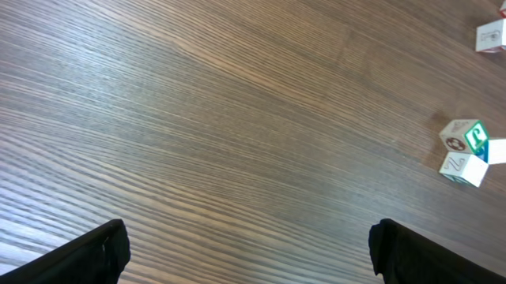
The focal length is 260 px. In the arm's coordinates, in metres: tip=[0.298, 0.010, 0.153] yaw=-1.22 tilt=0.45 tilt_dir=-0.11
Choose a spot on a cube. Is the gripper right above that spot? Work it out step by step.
Cube: at (464, 134)
Where the gripper would land: (216, 167)
Offset right in the image ≈ 0.277 m
Offset up in the image ≈ 0.035 m
Image right, in the arm's axes = (cos(yaw), sin(yaw)) = (cos(-1.22), sin(-1.22)) = (0.344, -0.939)
Image up, in the arm's axes = (-sin(yaw), cos(yaw)) = (0.939, 0.344)
Move = offset right × image right + offset up × image up = 0.277 × (0.344, -0.939) + 0.035 × (0.939, 0.344) = (0.128, -0.248) m
New position = tip + move = (0.298, 0.010) + (0.128, -0.248) = (0.426, -0.238) m
Length of the move = √(0.128² + (-0.248)²) = 0.279 m
Lined up (within 0.02 m)? 0.279 ≥ 0.02, so no
